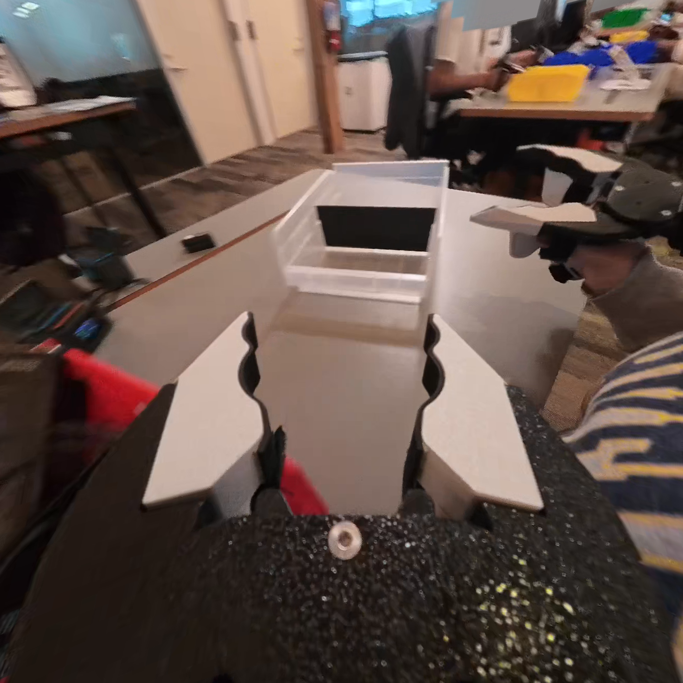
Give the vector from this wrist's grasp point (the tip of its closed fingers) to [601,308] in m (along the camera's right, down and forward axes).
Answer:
(0.279, -0.021, 0.155)

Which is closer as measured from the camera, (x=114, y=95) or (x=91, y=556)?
(x=91, y=556)

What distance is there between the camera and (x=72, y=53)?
2.510m

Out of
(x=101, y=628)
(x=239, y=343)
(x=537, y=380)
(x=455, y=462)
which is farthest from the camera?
(x=537, y=380)

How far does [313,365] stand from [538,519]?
300 mm

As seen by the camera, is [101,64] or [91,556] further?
[101,64]

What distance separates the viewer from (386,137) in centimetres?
192.4

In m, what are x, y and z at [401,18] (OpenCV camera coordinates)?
(0.796, -4.263, 3.784)

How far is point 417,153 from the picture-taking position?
6.099 feet

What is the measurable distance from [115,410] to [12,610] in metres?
0.135

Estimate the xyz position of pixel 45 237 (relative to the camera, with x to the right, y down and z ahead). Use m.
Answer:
(-1.632, -0.574, 1.581)

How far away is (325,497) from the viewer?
0.245 metres

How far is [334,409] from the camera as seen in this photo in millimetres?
303

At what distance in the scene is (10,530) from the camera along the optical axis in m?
0.204

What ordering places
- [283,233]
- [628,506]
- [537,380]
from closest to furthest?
[628,506] < [537,380] < [283,233]

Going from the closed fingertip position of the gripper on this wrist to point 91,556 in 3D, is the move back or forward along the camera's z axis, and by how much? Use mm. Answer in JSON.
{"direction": "back", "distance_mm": 102}

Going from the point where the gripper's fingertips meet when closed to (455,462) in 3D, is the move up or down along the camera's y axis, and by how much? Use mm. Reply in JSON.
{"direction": "down", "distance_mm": 43}

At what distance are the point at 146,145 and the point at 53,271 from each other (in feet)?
12.400

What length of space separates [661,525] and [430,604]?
0.160 m

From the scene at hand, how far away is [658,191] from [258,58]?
502.3cm

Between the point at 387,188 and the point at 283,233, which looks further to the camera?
the point at 387,188

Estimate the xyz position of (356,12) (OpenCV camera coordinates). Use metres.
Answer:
(0.207, -4.502, 3.922)

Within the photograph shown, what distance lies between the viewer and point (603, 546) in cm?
5.3

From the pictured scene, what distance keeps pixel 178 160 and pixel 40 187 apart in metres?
2.541

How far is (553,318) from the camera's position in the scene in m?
0.361

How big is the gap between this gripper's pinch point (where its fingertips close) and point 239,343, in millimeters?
62

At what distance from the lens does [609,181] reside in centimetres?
27.8
